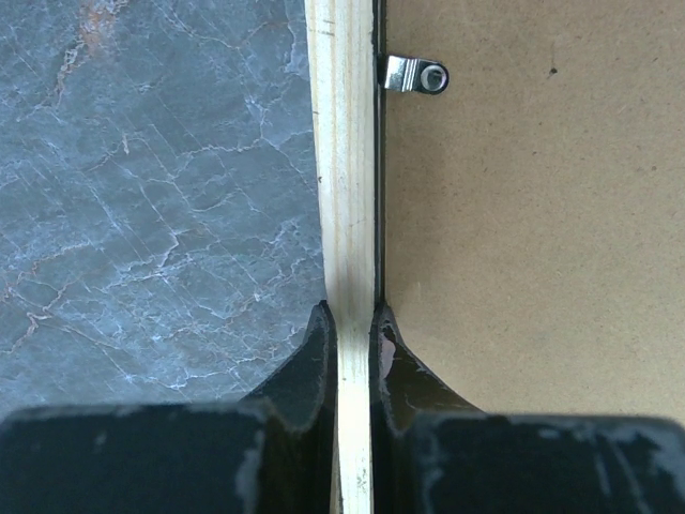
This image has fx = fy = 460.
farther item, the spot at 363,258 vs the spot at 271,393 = The spot at 363,258
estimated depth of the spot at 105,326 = 218 mm
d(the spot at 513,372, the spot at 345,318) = 88 mm
